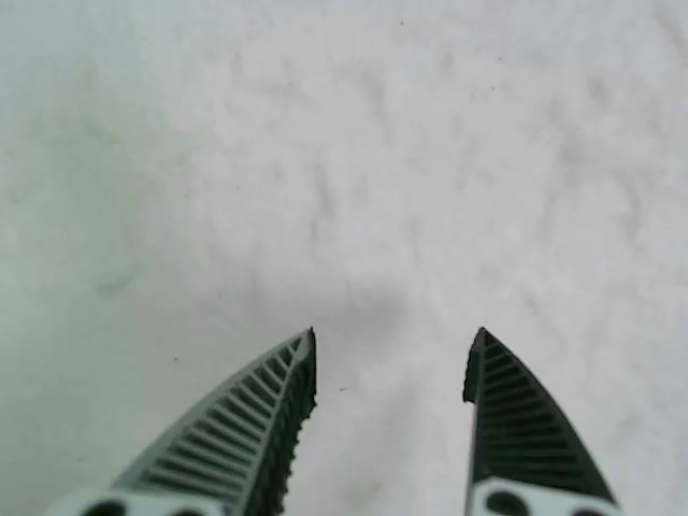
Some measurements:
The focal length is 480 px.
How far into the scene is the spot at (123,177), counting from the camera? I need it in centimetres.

16.4 cm.

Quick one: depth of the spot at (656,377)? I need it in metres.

0.138 m.

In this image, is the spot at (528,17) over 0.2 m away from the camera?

No.

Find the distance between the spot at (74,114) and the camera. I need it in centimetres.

16.7 cm.

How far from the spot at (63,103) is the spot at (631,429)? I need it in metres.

0.208 m.

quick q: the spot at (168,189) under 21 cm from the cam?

Yes.

